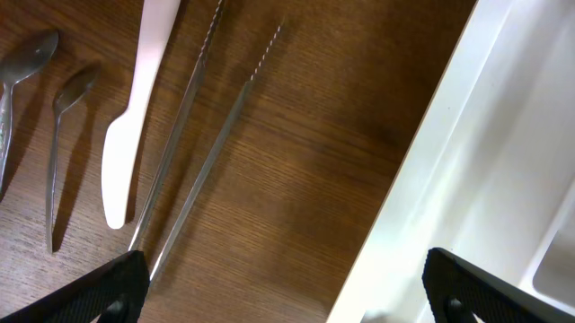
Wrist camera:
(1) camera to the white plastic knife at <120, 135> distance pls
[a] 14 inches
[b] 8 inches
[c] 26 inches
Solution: [b] 8 inches
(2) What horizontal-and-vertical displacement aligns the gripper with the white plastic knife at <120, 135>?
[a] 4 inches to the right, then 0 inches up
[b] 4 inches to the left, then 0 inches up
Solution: [b] 4 inches to the left, then 0 inches up
